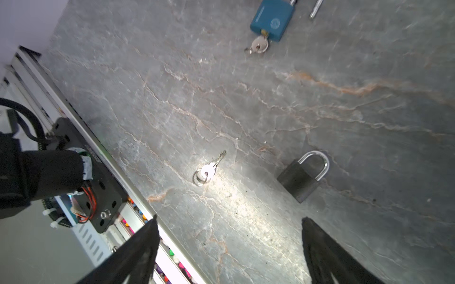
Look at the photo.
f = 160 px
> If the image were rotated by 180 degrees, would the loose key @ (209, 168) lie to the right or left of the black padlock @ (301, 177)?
right
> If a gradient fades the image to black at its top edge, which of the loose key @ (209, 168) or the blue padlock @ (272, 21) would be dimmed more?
the blue padlock
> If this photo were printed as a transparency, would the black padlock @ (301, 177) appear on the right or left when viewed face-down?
left
